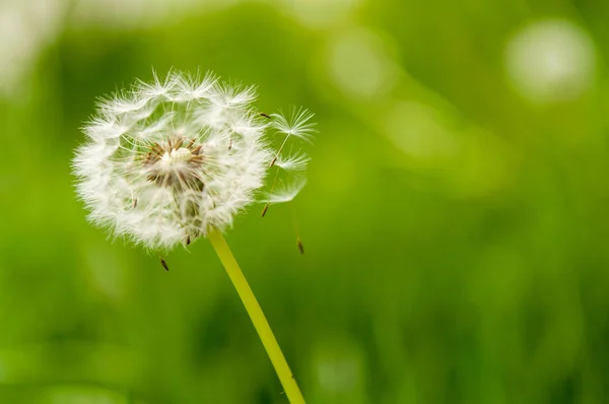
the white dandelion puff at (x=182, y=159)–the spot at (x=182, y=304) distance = 12.5 cm
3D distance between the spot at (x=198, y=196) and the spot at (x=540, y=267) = 14.8 cm
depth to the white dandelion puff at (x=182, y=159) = 23.6 cm
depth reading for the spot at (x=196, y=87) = 26.7 cm
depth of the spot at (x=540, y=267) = 34.5 cm
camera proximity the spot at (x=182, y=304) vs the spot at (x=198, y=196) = the spot at (x=198, y=196)
